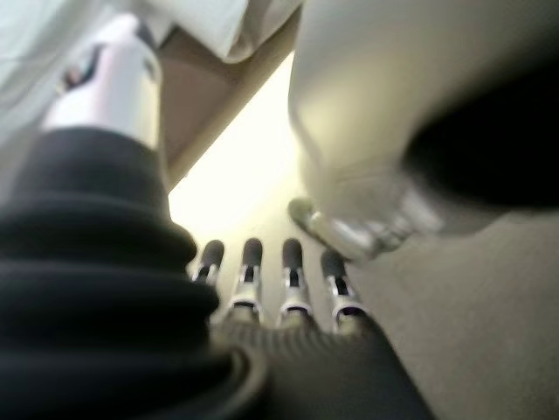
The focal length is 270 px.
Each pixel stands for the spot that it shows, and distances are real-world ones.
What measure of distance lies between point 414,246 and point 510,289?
176 millimetres

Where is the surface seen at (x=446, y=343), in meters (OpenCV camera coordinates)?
(0.348, 0.285, 0.530)

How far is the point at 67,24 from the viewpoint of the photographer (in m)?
0.46

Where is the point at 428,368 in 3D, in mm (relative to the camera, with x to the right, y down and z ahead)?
(317, 336, 536)

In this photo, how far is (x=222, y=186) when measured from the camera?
0.69m

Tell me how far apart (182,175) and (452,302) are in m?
0.59

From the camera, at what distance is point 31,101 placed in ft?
1.60

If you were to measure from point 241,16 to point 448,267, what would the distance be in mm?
585

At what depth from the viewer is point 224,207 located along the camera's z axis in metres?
0.69

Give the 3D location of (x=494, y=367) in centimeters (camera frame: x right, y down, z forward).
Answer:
(42.2, 31.9, 51.0)

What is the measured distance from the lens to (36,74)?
0.47 meters

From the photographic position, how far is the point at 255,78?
0.57m

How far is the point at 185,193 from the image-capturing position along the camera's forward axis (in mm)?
695

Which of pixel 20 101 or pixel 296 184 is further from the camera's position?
pixel 296 184

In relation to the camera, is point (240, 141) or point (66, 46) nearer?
point (66, 46)

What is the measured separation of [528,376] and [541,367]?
2.7cm

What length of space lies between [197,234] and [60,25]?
1.539ft

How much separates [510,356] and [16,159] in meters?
0.97

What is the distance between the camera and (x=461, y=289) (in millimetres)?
536

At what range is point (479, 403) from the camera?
510 millimetres
